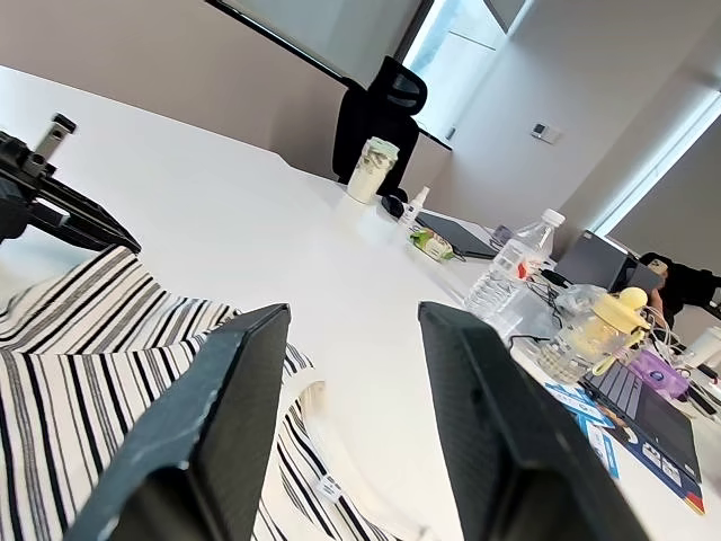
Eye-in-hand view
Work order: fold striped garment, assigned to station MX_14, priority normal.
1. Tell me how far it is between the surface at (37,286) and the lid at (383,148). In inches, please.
29.2
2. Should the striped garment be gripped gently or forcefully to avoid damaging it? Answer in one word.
Gently
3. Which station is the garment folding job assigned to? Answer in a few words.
Station MX_14
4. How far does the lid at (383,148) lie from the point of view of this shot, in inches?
32.5
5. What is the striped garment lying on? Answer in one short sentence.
It is lying on the white table.
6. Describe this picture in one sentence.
A gripper's two dark jaws point over a white table with a striped garment on the left, another robot gripper beyond it, and bottles, a laptop and other clutter on the right.
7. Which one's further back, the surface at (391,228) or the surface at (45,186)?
surface at (391,228)
